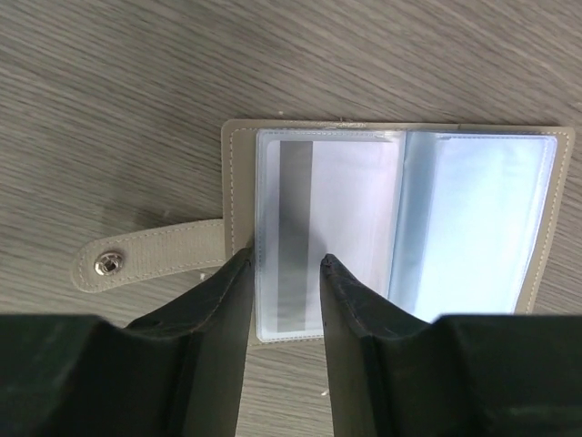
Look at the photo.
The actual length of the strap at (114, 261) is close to 0.064 meters.
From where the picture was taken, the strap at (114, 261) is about 0.149 meters away.
